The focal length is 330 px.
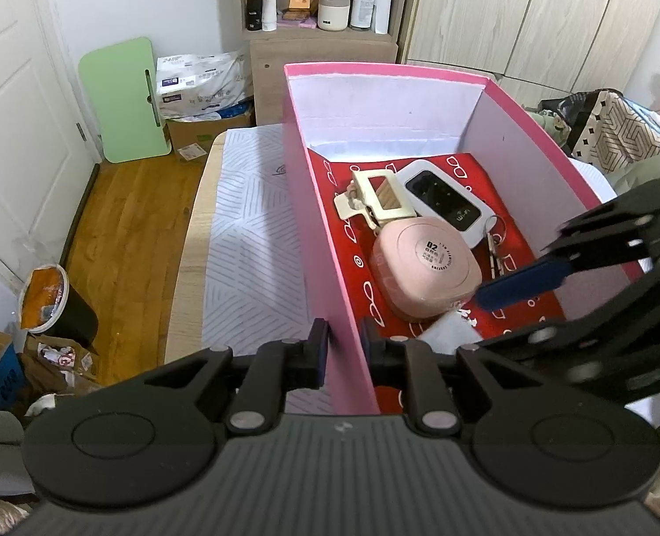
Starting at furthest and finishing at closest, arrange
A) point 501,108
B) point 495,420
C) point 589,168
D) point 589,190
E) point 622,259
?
point 589,168
point 501,108
point 589,190
point 622,259
point 495,420

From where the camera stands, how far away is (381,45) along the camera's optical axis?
819 millimetres

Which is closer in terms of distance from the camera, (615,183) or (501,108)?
(501,108)

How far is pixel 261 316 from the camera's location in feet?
0.75

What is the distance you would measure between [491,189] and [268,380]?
0.30 metres

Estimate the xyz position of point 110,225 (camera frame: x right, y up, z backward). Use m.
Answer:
(-0.897, 0.158, -1.118)

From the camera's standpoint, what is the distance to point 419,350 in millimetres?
97

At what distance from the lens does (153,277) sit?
1024 millimetres

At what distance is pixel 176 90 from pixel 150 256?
0.59m

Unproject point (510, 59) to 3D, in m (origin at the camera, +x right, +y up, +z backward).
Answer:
(0.612, 0.703, -0.822)

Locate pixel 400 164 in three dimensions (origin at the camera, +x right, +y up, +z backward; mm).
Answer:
(70, 102, -310)

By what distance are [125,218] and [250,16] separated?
0.90 meters

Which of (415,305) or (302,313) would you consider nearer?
(415,305)

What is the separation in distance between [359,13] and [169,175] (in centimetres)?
99.9

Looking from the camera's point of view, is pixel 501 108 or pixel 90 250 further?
pixel 90 250

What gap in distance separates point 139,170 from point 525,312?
1.55 meters

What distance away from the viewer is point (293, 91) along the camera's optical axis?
24.5cm

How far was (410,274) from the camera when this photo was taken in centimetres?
21.3

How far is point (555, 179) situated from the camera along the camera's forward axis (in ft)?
0.72

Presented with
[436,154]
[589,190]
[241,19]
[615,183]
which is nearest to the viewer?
[589,190]

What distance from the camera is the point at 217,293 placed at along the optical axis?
238 millimetres

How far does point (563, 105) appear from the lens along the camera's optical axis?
904 mm

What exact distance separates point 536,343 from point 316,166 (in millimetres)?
227
